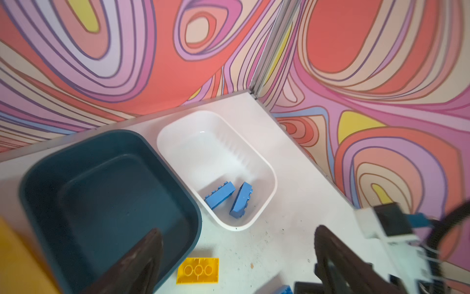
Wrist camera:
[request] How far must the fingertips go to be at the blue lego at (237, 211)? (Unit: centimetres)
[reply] ~23.5 centimetres
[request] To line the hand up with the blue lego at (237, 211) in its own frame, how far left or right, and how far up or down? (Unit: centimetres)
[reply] right: 0.5 centimetres, down: 16.4 centimetres
